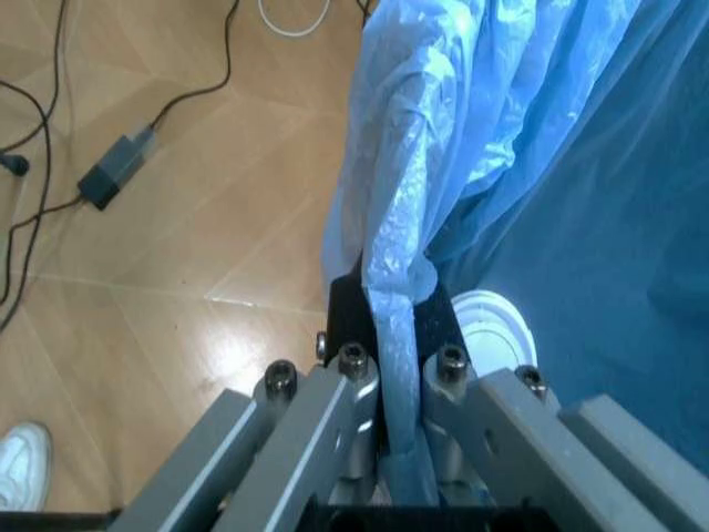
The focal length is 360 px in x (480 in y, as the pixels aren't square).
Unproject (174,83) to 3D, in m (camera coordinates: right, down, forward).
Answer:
(-0.430, -0.325, 0.853)

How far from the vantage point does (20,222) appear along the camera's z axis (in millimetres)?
722

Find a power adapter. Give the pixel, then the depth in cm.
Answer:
(112, 178), 75.3 cm

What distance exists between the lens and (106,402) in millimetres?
680

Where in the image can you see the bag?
(398,276)

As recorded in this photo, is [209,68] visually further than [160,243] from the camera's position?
Yes

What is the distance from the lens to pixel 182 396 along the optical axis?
0.706 meters

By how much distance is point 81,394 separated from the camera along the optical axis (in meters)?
0.676

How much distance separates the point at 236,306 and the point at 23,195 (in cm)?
46.5

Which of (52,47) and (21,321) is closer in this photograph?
(21,321)

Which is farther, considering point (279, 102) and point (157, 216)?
point (279, 102)

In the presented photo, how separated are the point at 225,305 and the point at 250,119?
0.348 metres

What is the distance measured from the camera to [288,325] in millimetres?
776

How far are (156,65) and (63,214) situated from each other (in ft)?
1.080

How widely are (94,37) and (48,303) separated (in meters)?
0.482

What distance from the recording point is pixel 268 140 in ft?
2.843

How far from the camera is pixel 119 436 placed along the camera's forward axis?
67.2 cm

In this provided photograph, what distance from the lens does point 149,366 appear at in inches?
27.82

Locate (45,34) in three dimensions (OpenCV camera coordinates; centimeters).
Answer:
(-70.9, -39.6, 82.1)
